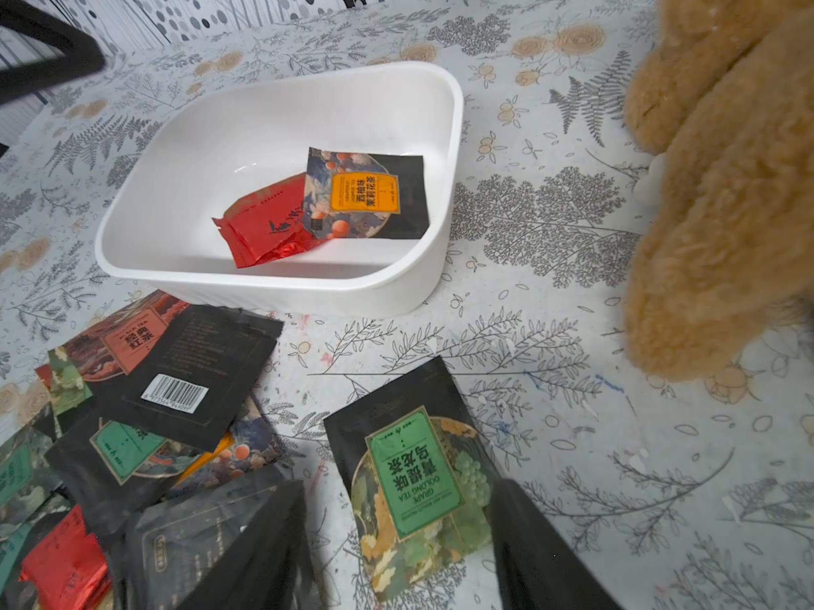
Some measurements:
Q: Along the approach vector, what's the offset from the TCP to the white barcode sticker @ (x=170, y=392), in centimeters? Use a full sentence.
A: The forward offset of the white barcode sticker @ (x=170, y=392) from the gripper's fingertips along the gripper's axis is 10.2 cm.
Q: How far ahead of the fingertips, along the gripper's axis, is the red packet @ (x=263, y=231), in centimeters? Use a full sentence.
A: The red packet @ (x=263, y=231) lies ahead of the gripper tips, along the gripper axis, by 18.7 cm.
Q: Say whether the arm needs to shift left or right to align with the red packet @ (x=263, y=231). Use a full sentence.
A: Relative to my fingers, the red packet @ (x=263, y=231) is on my left.
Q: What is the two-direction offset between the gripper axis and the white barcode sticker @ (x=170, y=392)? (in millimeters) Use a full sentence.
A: To line the gripper up with the white barcode sticker @ (x=170, y=392) in its own frame, it should move 140 mm to the left and 53 mm down.
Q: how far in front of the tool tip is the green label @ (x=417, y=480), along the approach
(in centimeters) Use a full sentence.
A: Projected onto the approach axis, the distance from the fingertips to the green label @ (x=417, y=480) comes to 5.9 cm.
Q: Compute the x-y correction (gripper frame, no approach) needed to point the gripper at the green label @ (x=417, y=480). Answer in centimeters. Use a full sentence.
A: To line the gripper up with the green label @ (x=417, y=480) in its own frame, it should move 0.9 cm to the right and 6.9 cm down.
